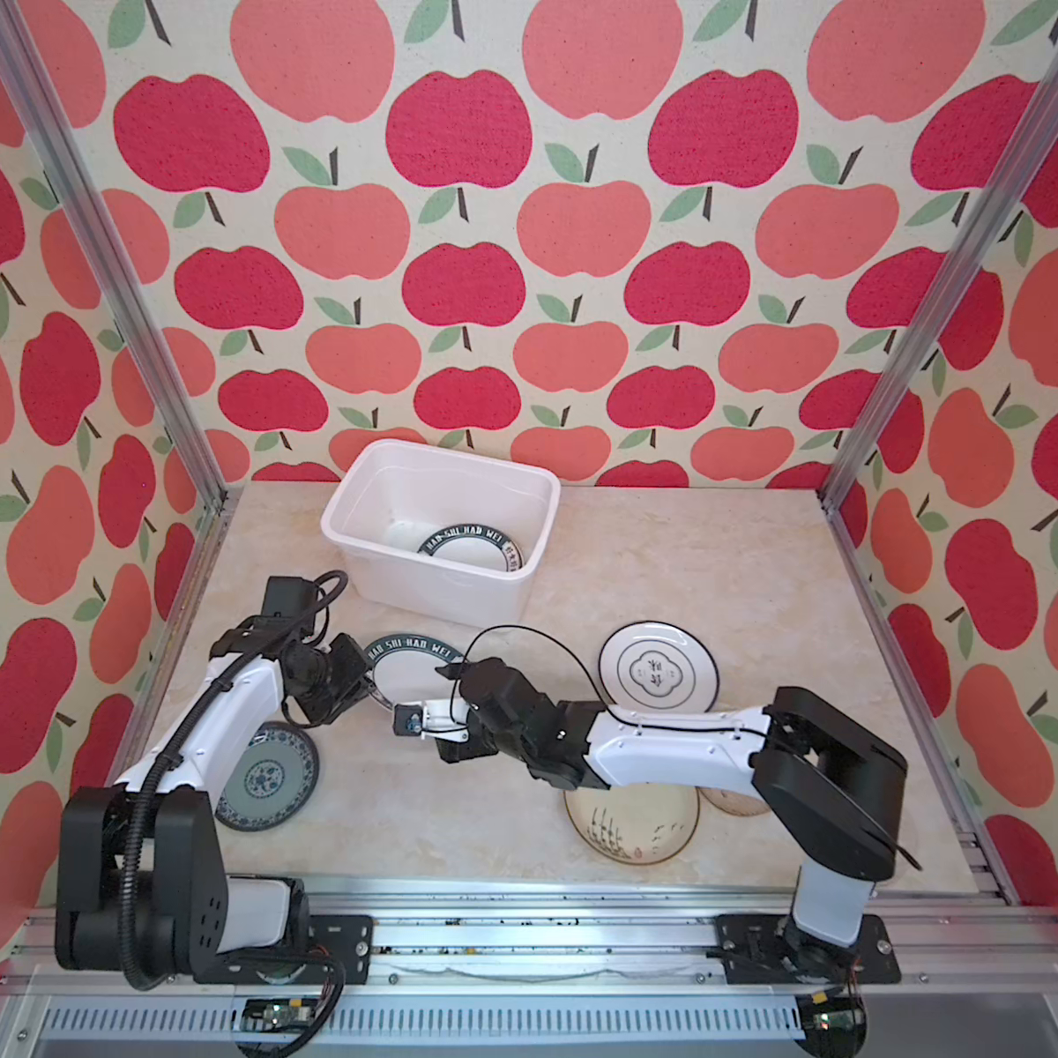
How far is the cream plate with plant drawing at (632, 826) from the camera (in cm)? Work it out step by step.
Edge pixels: (569, 826), (695, 826)
True size ≈ 16.2 cm
Size in the image = 695 − 569 = 126 px
Focal length ≈ 650 px
Distance from the camera = focal length × true size ÷ size in the image = 650 × 16.2 ÷ 126 = 83.6 cm
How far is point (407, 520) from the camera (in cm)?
117.2
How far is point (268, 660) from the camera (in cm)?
60.2
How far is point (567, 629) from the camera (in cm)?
104.5
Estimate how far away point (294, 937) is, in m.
0.68
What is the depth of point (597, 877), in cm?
80.8
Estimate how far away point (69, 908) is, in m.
0.42
